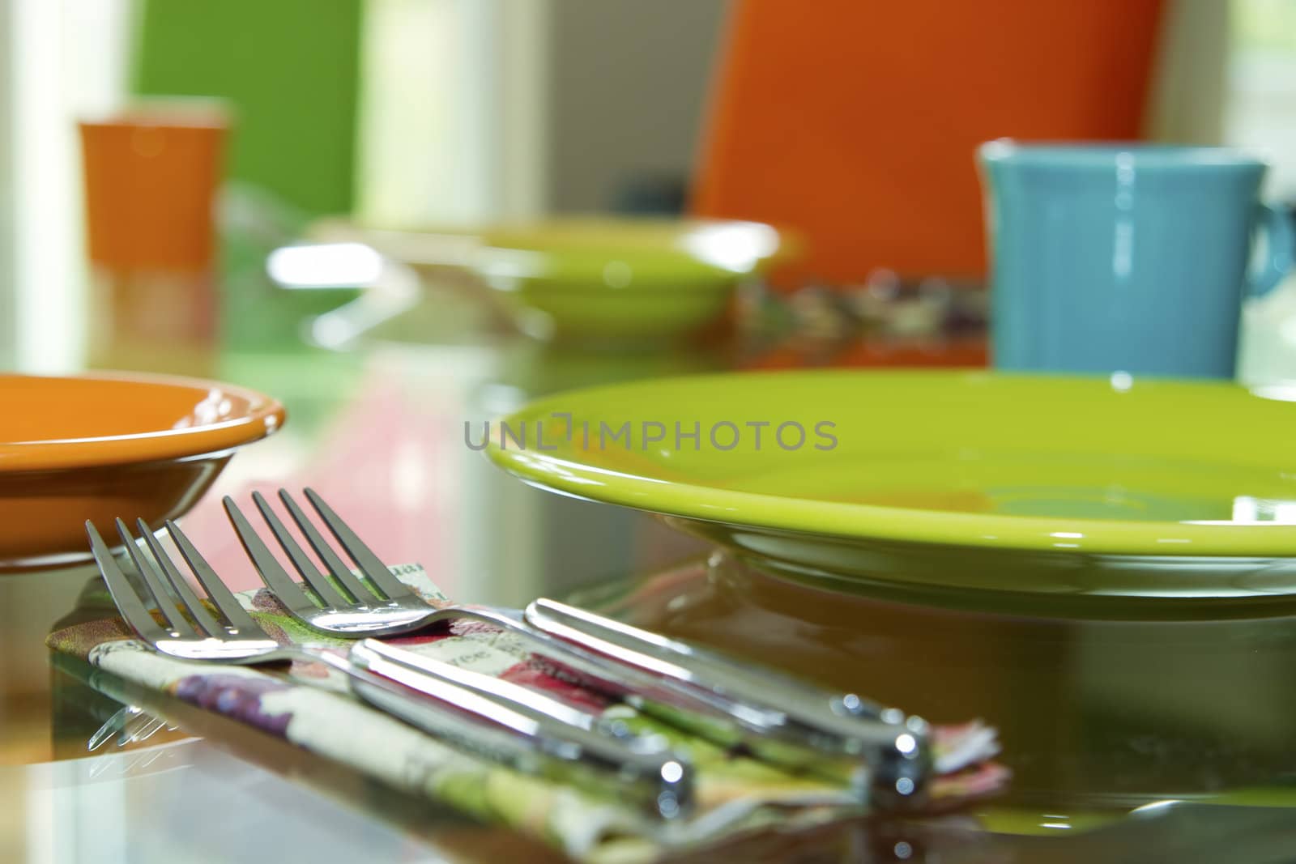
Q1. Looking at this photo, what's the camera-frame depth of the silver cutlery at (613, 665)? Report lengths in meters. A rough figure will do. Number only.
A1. 0.41

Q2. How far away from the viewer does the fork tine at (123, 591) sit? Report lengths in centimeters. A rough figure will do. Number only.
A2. 47

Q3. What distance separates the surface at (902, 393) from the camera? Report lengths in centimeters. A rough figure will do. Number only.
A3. 67

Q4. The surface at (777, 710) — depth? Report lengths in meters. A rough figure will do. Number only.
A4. 0.39

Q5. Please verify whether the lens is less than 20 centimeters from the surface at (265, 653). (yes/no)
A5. No.

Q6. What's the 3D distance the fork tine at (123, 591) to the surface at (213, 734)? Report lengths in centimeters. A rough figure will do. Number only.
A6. 5

